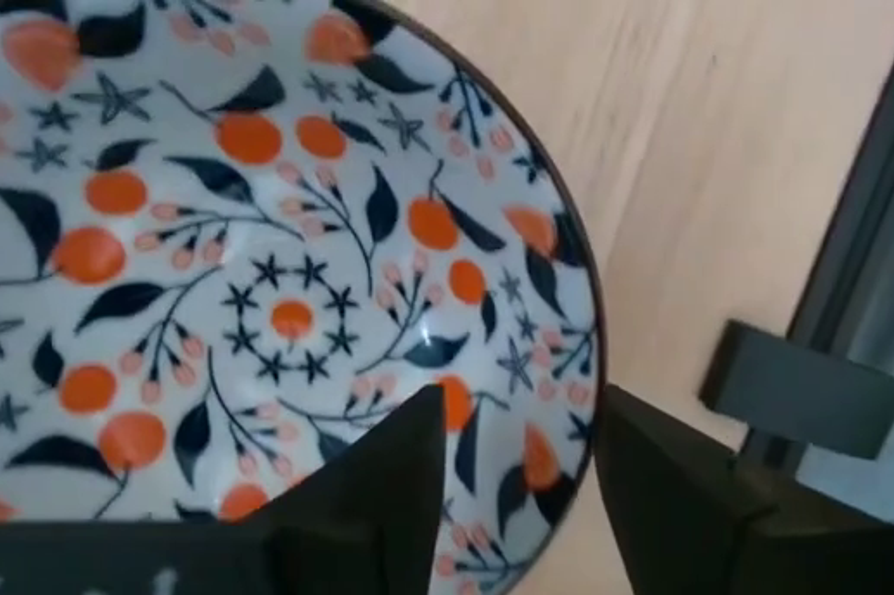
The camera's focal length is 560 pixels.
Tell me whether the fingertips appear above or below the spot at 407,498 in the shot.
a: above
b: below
a
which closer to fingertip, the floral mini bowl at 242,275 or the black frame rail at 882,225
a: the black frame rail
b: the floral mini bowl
b
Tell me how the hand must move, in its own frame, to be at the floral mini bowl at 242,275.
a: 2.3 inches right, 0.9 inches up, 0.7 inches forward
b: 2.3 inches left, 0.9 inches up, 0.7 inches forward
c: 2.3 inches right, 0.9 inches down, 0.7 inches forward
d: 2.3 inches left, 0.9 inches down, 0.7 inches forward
b
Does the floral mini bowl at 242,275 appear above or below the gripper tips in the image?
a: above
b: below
a
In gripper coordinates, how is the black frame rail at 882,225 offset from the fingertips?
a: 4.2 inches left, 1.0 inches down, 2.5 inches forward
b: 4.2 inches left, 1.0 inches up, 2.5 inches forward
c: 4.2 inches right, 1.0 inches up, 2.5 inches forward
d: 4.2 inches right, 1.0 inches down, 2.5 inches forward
c
